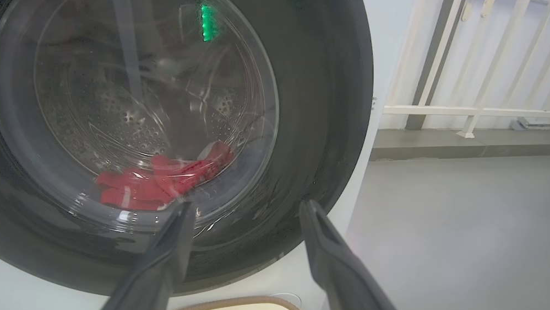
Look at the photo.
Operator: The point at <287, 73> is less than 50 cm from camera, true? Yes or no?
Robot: Yes
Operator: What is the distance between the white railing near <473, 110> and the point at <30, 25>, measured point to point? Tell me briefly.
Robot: Close to 189.1 cm.
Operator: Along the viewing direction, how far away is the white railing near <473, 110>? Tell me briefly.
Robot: Close to 157.1 cm.
